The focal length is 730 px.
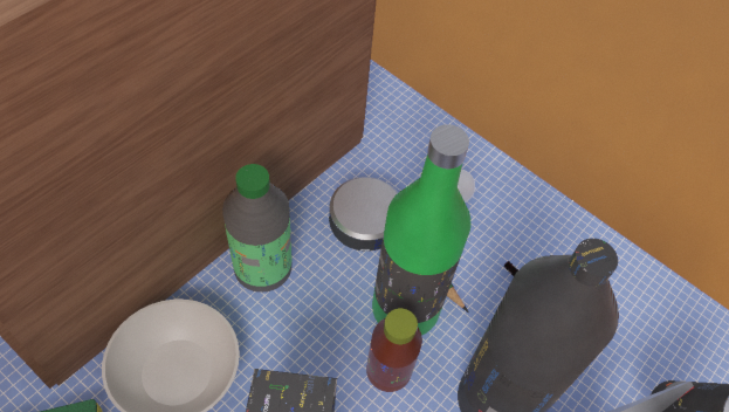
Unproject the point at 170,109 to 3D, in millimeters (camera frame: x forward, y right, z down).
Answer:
(593, -154, -77)

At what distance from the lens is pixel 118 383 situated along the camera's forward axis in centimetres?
71.9

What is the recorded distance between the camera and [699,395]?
0.622 metres

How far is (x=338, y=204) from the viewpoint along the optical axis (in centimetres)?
82.8

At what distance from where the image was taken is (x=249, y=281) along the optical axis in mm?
784

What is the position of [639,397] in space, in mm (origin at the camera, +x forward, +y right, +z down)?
(761, 294, 205)

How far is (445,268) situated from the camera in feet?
2.148

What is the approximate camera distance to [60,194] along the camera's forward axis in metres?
0.559

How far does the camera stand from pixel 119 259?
675mm

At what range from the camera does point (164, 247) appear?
72.1 cm

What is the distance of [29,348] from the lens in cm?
65.7

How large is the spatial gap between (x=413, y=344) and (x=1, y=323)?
347 mm

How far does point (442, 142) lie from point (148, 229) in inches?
11.68

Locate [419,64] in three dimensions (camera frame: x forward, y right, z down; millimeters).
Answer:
(1884, 143, -366)
